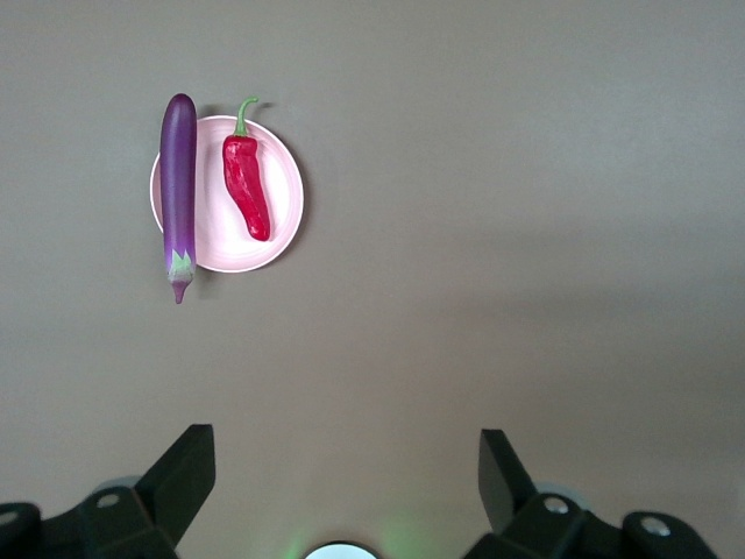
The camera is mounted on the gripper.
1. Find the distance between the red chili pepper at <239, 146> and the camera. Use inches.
21.6 in
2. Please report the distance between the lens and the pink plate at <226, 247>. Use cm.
60.6 cm
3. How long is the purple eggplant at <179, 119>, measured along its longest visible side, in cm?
25.2 cm
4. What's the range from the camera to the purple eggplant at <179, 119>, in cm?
51.9 cm
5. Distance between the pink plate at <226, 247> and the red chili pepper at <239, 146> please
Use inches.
5.4 in
